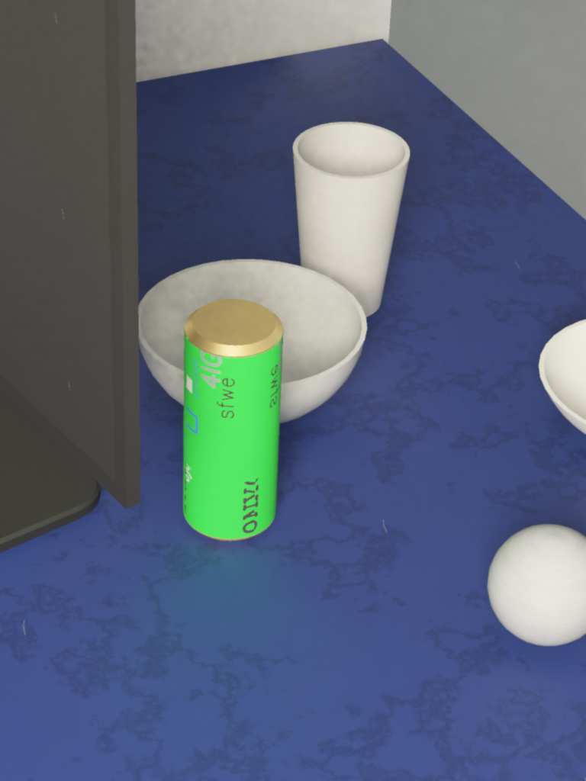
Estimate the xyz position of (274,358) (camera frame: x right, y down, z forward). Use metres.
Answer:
(-0.010, -0.017, 1.042)

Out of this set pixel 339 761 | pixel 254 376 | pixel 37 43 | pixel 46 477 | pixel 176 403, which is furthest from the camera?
pixel 176 403

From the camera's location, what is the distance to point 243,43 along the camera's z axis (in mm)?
1596

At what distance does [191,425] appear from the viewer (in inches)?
42.02

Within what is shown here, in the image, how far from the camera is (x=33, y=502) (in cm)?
111.1

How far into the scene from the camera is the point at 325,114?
1528 millimetres

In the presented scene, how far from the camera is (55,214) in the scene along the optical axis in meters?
0.865

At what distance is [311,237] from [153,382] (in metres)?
0.140

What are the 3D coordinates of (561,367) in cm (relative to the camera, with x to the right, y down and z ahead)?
(16.8, -1.5, 122.2)

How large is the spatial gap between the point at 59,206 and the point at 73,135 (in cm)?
4.3

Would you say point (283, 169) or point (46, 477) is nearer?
point (46, 477)

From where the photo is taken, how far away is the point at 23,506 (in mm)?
1109

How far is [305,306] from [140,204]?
21.4 cm

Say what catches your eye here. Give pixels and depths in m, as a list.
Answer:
- cup (349, 205): 1.231 m
- ball (541, 584): 1.006 m

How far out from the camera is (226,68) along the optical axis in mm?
1585

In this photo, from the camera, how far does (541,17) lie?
10.475ft

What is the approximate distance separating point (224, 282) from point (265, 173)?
0.223 metres
